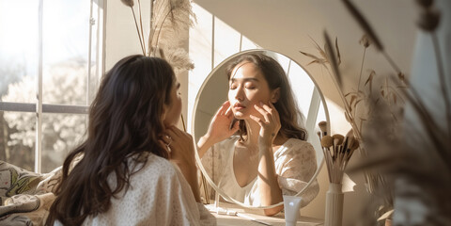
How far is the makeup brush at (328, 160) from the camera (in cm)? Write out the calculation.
Edge pixels: (329, 135), (329, 181)
Physical size across the line of sight ≈ 16.5 cm
Size in the image = 181 - 135 = 46 px
Focal length ≈ 540 px
Depth = focal length · physical size / size in the image = 540 · 16.5 / 46 = 193.7 cm
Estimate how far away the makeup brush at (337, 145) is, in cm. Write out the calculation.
Edge pixels: (336, 133), (337, 157)
Physical size across the line of sight ≈ 8.3 cm
Size in the image = √((337 - 336)² + (157 - 133)²) = 24 px
Depth = focal length · physical size / size in the image = 540 · 8.3 / 24 = 186.8 cm
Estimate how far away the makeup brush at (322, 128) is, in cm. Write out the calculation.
Edge pixels: (322, 120), (323, 135)
Physical size across the line of sight ≈ 5.7 cm
Size in the image = √((323 - 322)² + (135 - 120)²) = 15 px
Depth = focal length · physical size / size in the image = 540 · 5.7 / 15 = 205.2 cm
